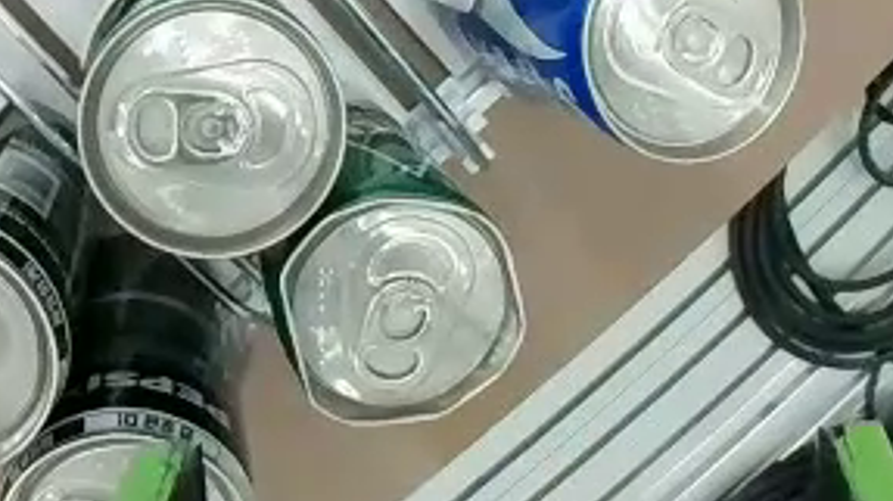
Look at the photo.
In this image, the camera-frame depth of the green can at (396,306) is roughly 22 cm.
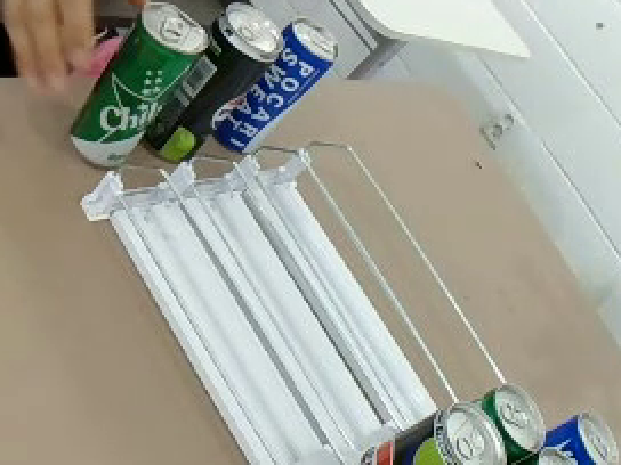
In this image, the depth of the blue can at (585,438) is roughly 58 cm.
